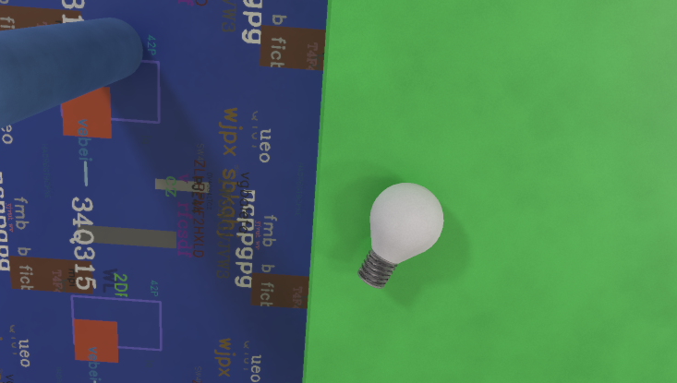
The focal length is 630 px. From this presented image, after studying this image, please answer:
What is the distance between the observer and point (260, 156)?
986 mm

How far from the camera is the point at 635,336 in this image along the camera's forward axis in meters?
0.37

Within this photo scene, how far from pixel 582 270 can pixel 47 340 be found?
99.1cm

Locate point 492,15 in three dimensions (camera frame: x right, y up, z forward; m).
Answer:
(0.077, 0.088, 0.313)

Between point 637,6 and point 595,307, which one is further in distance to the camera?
point 595,307

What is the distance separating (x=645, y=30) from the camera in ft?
1.03

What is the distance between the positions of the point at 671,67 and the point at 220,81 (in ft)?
2.38

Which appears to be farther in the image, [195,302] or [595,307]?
[195,302]

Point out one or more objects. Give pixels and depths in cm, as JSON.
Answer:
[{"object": "bulb", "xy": [400, 230], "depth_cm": 30.9}]

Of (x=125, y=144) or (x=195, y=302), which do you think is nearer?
(x=125, y=144)

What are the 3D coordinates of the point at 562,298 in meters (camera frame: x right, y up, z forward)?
(0.127, -0.061, 0.361)

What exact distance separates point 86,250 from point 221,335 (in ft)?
0.86

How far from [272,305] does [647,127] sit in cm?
81.4

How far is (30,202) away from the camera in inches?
39.79

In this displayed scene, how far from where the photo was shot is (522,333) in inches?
14.49

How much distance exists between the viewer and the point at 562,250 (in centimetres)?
35.2

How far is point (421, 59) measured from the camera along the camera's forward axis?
32.0 centimetres

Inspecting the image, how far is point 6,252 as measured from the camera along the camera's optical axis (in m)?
1.04
